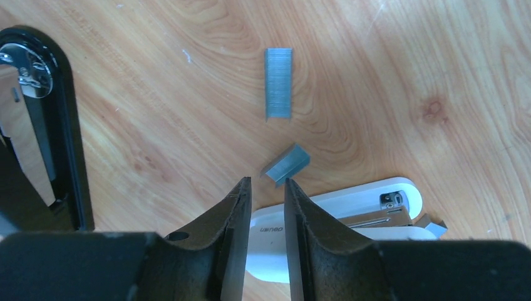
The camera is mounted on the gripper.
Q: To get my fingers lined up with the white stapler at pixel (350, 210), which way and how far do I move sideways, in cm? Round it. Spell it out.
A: Right by five centimetres.
